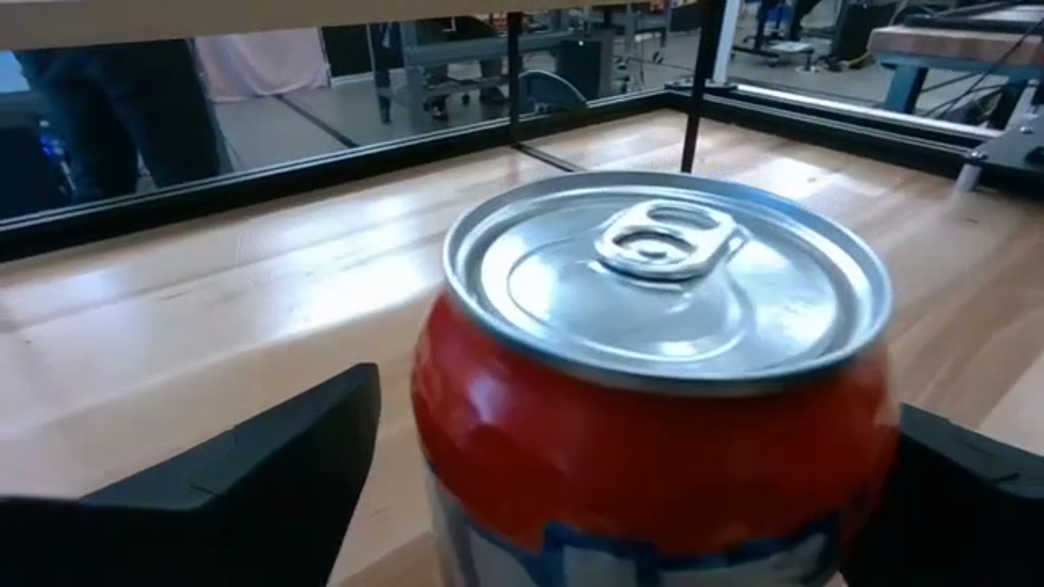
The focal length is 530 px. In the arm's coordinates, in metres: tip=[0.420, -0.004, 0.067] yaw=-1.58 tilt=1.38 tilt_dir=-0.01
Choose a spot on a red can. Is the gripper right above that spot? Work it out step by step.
Red can: at (658, 410)
Going straight down, the gripper lands at: (574, 389)
Error right in the picture ~ 0.003 m
Error up in the picture ~ -0.044 m
Picture right, in the arm's axes = (cos(yaw), sin(yaw)) = (cos(-1.58), sin(-1.58)) = (-0.009, -1.000)
Picture up, in the arm's axes = (-sin(yaw), cos(yaw)) = (1.000, -0.009)
Move = error right * picture right + error up * picture up = 0.003 * (-0.009, -1.000) + (-0.044) * (1.000, -0.009) = (-0.044, -0.003) m
Target = tip + move = (0.420, -0.004) + (-0.044, -0.003) = (0.376, -0.007) m
Distance to move = sqrt((-0.044)**2 + (-0.003)**2) = 0.044 m
Lined up (within 0.02 m)? 0.044 >= 0.02, so no
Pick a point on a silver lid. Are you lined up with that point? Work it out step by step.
Silver lid: at (664, 279)
Going straight down, the gripper lands at: (574, 389)
Error right in the picture ~ 0.006 m
Error up in the picture ~ -0.026 m, ignoring height (the point only appears above the landing spot because of the viewpoint)
Picture right, in the arm's axes = (cos(yaw), sin(yaw)) = (cos(-1.58), sin(-1.58)) = (-0.009, -1.000)
Picture up, in the arm's axes = (-sin(yaw), cos(yaw)) = (1.000, -0.009)
Move = error right * picture right + error up * picture up = 0.006 * (-0.009, -1.000) + (-0.026) * (1.000, -0.009) = (-0.026, -0.006) m
Target = tip + move = (0.420, -0.004) + (-0.026, -0.006) = (0.394, -0.010) m
Distance to move = sqrt((-0.026)**2 + (-0.006)**2) = 0.027 m
Lined up (within 0.02 m)? 0.027 >= 0.02, so no
